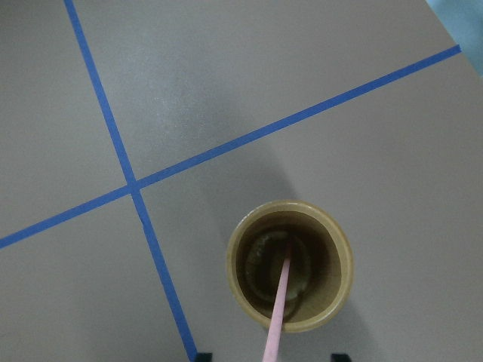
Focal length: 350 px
In pixel coordinates with the origin at the top-left and y increasing downward, which has the smaller y value: the tan cup seen at (331, 240) or the chopstick seen at (281, 302)? -> The tan cup.
If the picture were flipped upside down, would the chopstick seen at (281, 302) be above the tan cup seen at (331, 240)? -> Yes.
